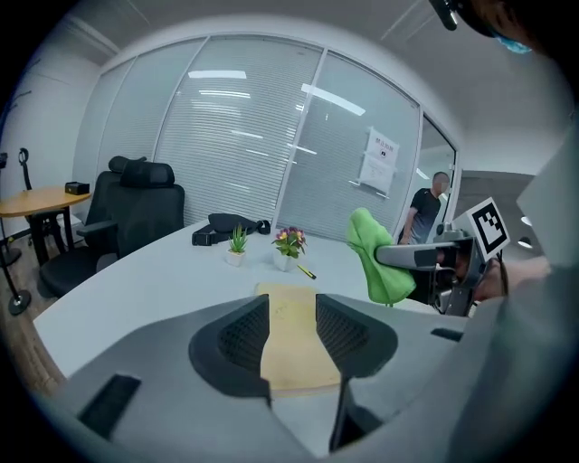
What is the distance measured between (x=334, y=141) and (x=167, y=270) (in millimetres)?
1135

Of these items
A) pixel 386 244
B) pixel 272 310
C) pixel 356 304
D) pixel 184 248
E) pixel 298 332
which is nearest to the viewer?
pixel 356 304

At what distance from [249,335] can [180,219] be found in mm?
1021

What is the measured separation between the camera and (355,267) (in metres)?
0.632

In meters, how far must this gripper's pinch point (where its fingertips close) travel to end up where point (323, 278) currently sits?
0.395

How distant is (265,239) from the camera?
0.706 m

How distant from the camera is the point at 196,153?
2.543 feet

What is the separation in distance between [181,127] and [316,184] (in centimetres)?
110.8

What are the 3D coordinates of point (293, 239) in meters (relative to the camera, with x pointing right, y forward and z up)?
(0.006, 0.422, -0.031)

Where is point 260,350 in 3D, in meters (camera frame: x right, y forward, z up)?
(-0.026, 0.091, -0.102)

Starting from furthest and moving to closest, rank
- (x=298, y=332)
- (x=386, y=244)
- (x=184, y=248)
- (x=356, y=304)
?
(x=184, y=248), (x=298, y=332), (x=386, y=244), (x=356, y=304)

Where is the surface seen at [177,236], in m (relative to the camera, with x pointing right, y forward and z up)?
(-0.451, 0.449, -0.029)

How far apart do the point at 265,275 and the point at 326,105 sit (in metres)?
1.165

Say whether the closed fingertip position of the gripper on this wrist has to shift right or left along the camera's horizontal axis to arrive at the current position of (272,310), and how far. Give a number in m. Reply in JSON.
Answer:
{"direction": "left", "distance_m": 0.043}

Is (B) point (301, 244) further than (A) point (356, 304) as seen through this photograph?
Yes

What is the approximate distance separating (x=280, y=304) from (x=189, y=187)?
3.366ft

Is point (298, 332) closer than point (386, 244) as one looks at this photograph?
No

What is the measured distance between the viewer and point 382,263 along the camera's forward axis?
15.5 cm

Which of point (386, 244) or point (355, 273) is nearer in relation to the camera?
point (386, 244)

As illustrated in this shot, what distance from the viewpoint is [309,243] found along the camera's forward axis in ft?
2.671

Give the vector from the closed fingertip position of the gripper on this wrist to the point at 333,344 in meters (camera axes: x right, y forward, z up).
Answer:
(0.024, -0.026, -0.035)

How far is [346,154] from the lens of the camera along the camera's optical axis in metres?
0.891

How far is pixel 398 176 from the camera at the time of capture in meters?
0.968

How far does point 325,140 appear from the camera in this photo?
2.801 feet

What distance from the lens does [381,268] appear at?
15.4 centimetres

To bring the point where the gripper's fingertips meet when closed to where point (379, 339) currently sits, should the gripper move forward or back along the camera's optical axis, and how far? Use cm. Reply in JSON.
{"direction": "back", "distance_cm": 6.1}

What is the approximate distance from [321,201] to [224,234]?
2.272ft
